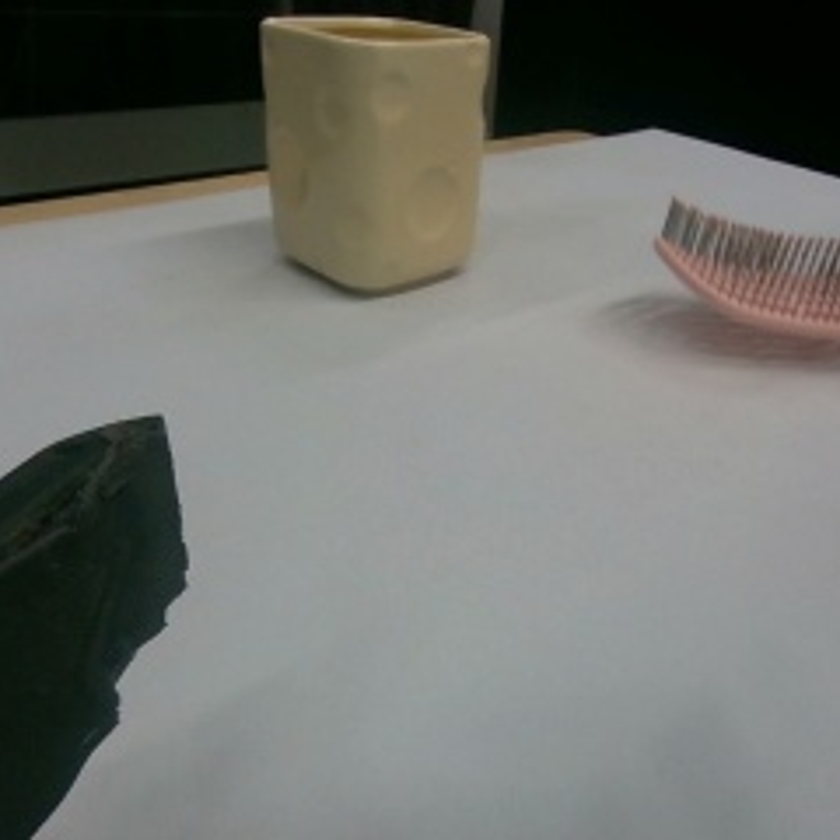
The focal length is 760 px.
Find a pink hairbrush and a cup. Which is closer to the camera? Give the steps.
Pink hairbrush: at (817, 288), depth ≈ 33.4 cm
Cup: at (372, 78), depth ≈ 30.3 cm
Compare the depths: 30.3 < 33.4
Closer: cup
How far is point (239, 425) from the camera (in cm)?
26.4
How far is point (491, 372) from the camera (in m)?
0.310
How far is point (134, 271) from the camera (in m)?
0.367
